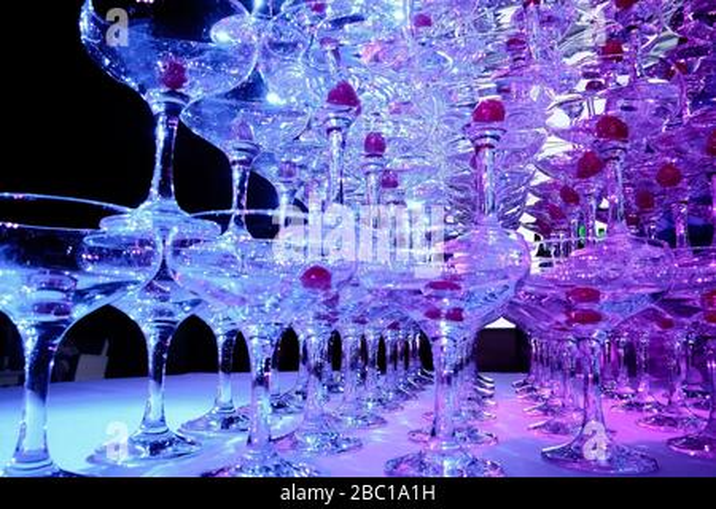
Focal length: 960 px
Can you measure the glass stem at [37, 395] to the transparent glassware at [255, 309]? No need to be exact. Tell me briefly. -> Roughly 12 centimetres in a straight line.
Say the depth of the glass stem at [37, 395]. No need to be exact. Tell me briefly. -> 48 centimetres, roughly.
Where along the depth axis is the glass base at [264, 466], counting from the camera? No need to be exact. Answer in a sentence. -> The glass base at [264, 466] sits about 49 centimetres away.
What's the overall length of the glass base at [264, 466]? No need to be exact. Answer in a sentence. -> I'd guess 6 centimetres.
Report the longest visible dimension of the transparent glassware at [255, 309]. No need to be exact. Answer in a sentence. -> That's around 14 centimetres.
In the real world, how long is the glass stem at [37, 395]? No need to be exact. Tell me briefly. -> 7 centimetres, roughly.
